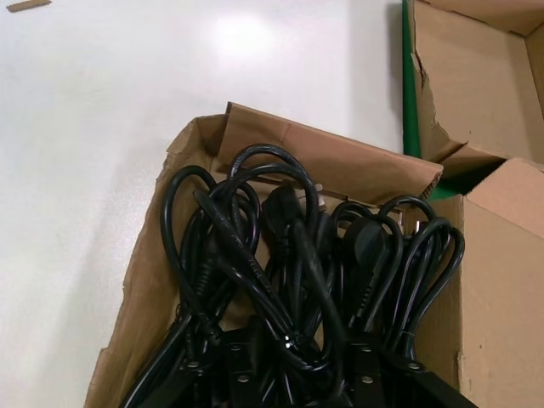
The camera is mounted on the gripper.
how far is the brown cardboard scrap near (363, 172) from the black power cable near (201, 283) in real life Roughly 15 cm.
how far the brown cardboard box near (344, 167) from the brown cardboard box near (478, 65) Roughly 27 cm.
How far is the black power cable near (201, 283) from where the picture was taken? Roughly 22 cm.
